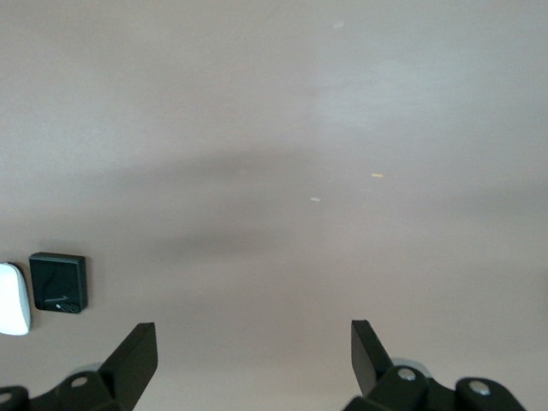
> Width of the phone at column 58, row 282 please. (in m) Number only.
0.081
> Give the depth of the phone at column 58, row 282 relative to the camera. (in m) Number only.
0.474
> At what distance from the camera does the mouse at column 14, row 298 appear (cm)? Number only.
48.5
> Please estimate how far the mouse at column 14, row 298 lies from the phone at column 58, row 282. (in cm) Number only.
7.9
